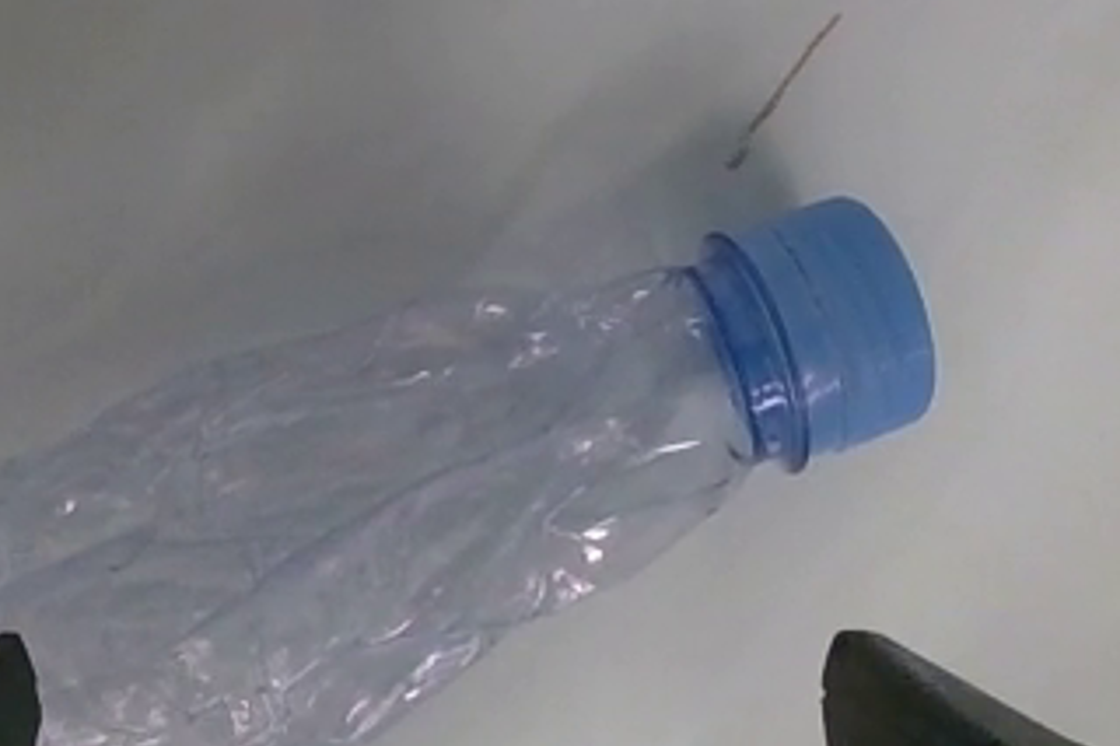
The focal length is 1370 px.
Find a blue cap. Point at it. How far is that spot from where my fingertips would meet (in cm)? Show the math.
Where the fingertips would meet: at (421, 671), depth ≈ 14.9 cm
Blue cap: at (813, 288), depth ≈ 17.3 cm
Ahead = object depth - fingertip depth = 17.3 - 14.9 = 2.4 cm
Right of the fingertips ≈ 4.9 cm
Down from the fingertips ≈ -4.6 cm
Distance = √(ahead² + right² + down²) = √(2.4² + 4.9² + (-4.6)²) = 7.1 cm
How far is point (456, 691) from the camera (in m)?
0.208
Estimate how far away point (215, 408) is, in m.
0.193
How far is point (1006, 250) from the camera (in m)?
0.203
